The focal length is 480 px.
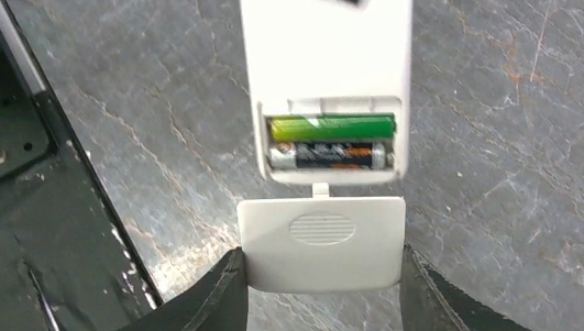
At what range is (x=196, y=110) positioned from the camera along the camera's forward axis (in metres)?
0.36

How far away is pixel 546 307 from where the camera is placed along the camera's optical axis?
0.965 feet

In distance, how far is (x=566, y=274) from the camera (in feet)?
0.98

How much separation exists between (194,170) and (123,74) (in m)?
0.10

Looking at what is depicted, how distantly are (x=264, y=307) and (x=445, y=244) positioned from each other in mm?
129

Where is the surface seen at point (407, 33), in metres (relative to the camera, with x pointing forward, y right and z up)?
(0.149, 0.036, 0.041)

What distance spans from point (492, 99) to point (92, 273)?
1.003 ft

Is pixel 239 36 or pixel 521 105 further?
pixel 239 36

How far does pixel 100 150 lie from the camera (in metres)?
0.35

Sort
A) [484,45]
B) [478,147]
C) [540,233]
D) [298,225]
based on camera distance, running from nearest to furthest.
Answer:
[298,225] → [540,233] → [478,147] → [484,45]

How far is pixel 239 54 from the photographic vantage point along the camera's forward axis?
1.210ft

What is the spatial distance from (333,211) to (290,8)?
2.50 inches

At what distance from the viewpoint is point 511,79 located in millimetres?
345

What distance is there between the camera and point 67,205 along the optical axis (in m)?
0.34

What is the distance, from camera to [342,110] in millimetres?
158

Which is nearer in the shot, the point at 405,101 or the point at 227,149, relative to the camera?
the point at 405,101

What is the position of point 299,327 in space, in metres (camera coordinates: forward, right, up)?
(0.304, 0.005, -0.106)

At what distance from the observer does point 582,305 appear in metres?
0.29

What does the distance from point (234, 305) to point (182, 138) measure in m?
0.25

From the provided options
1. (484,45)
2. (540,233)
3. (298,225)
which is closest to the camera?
(298,225)

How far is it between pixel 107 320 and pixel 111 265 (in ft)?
0.12

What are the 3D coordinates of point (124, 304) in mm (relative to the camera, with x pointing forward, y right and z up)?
(318, -110, -92)
